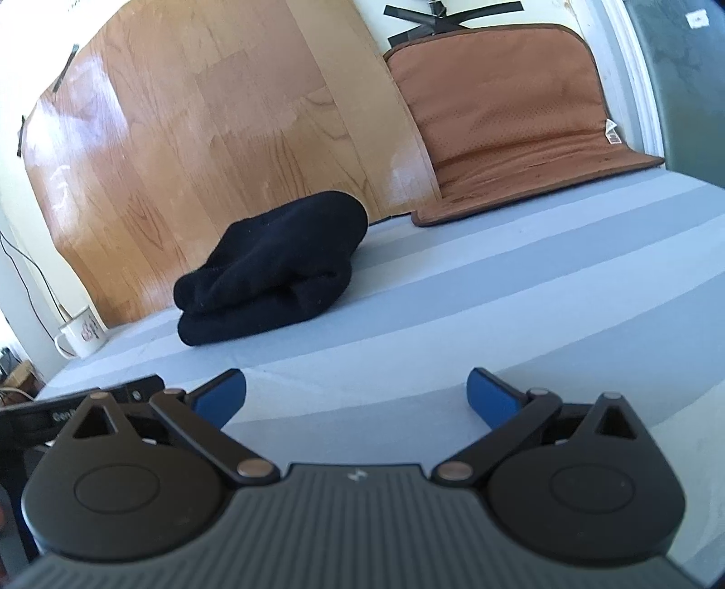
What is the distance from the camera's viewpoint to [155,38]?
0.364 metres

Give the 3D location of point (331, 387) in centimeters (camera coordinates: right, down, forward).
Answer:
(-1.2, 5.6, 19.2)

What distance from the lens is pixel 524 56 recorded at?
0.355m

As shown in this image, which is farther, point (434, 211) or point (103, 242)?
point (103, 242)

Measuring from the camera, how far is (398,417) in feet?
0.500

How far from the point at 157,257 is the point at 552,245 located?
0.614m

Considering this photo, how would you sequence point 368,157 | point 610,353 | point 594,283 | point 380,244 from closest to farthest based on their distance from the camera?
point 610,353, point 594,283, point 380,244, point 368,157

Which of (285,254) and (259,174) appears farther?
(259,174)

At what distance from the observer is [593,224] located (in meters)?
0.223

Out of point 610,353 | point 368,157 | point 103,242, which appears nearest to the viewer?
point 610,353

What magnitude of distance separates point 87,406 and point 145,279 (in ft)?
2.025

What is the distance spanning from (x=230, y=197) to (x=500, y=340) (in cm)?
46.4

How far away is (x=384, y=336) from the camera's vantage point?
0.216 meters

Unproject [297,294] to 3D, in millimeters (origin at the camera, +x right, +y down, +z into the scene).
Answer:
(-44, 2, 271)

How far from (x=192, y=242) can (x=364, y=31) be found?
0.440m

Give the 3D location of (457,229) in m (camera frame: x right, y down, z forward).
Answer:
(0.108, -0.064, 0.328)

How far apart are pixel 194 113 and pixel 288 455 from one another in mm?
502

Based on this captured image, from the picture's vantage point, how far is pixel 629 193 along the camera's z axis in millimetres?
240

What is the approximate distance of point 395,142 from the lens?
434 millimetres

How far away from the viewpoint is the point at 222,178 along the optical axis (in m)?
0.485

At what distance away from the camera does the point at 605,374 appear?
11.5cm

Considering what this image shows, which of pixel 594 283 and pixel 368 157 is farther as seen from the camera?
pixel 368 157
